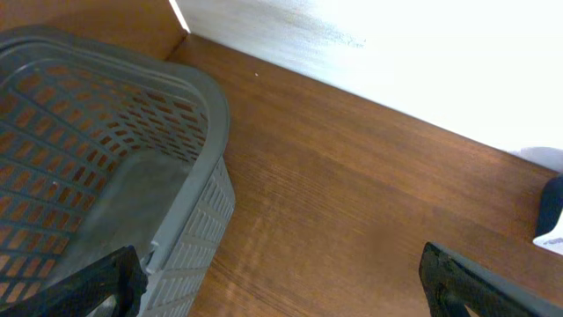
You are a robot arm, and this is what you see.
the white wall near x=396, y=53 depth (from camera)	451 millimetres
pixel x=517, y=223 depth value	469 millimetres
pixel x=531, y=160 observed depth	505 millimetres
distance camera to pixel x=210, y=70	637 millimetres
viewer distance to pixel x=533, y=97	400 millimetres
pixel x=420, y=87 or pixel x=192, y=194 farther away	pixel x=420, y=87
